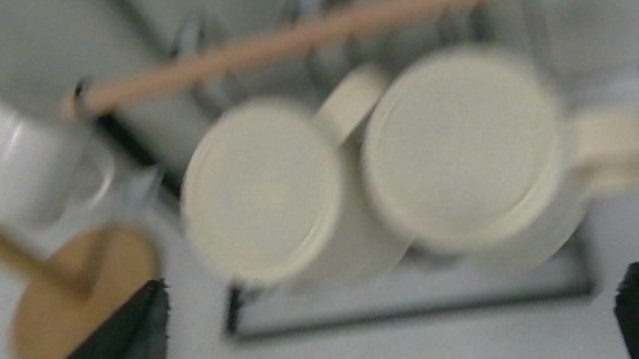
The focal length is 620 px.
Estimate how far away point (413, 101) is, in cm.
21.7
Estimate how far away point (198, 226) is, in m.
0.247
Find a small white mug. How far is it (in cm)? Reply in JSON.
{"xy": [478, 163], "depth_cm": 20.5}
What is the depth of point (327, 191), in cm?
22.2
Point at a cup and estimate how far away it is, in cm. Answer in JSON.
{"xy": [276, 208], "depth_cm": 23.1}
